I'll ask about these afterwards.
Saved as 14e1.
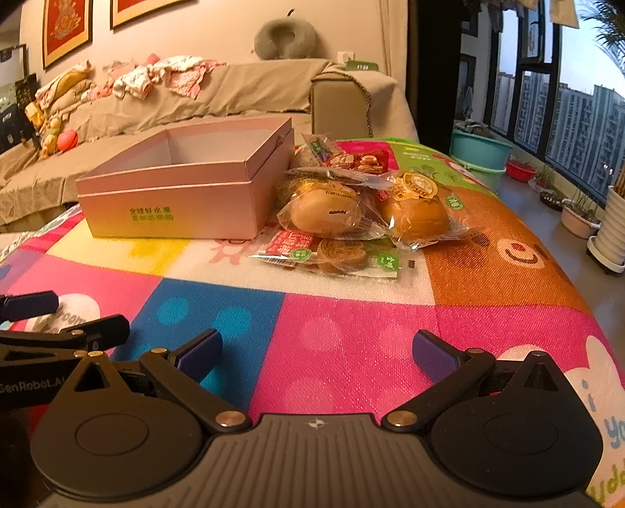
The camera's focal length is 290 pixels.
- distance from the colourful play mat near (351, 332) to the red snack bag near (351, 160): 21.1 centimetres
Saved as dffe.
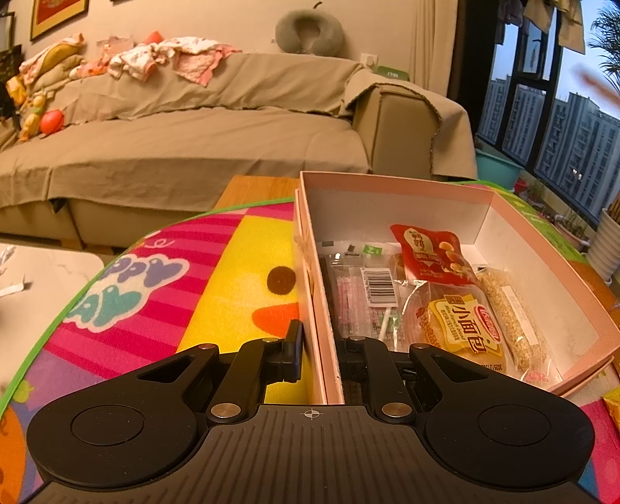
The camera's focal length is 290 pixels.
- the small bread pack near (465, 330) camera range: 14.1 centimetres
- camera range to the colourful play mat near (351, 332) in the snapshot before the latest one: 16.0 centimetres
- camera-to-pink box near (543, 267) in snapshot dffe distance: 16.7 centimetres
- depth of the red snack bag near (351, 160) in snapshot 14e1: 30.6 centimetres
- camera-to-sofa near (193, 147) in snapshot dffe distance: 72.2 centimetres
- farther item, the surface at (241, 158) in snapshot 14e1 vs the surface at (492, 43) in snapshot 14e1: the surface at (492, 43) in snapshot 14e1
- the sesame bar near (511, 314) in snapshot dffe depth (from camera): 16.7 centimetres
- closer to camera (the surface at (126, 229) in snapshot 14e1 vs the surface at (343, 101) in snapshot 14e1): the surface at (126, 229) in snapshot 14e1
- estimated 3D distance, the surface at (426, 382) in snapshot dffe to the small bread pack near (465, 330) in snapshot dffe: 8.8 centimetres
